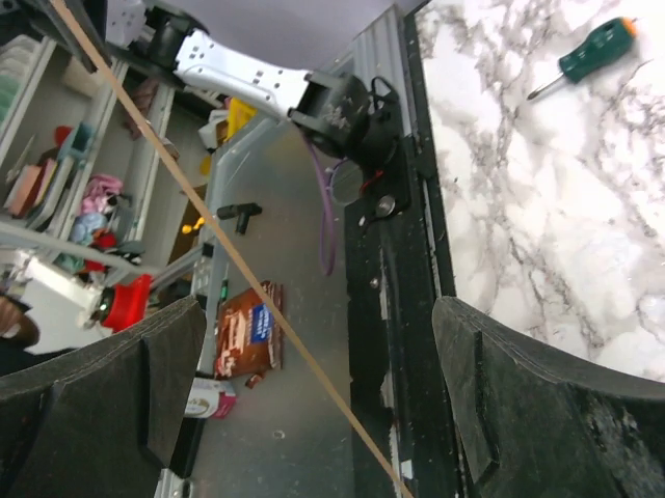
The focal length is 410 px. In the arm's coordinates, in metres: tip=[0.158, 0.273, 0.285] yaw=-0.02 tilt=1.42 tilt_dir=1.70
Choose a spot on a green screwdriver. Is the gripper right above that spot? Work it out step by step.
Green screwdriver: at (610, 40)
Where the gripper would land: (564, 390)
Gap right in the picture ≈ 0.121 m
Gap up in the picture ≈ 0.278 m
Picture right, in the arm's axes = (cos(yaw), sin(yaw)) = (cos(-0.02), sin(-0.02)) = (1.000, -0.020)
Picture up, in the arm's axes = (-sin(yaw), cos(yaw)) = (0.020, 1.000)
Move = gap right × picture right + gap up × picture up = 0.121 × (1.000, -0.020) + 0.278 × (0.020, 1.000) = (0.127, 0.276) m
New position = tip + move = (0.158, 0.273) + (0.127, 0.276) = (0.285, 0.549) m
Length of the move = √(0.127² + 0.276²) = 0.304 m
Lined up (within 0.02 m)? 0.304 ≥ 0.02, so no
